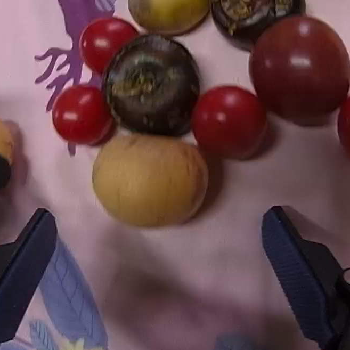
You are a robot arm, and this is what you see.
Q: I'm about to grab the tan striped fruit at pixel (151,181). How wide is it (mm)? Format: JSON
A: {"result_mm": 41}
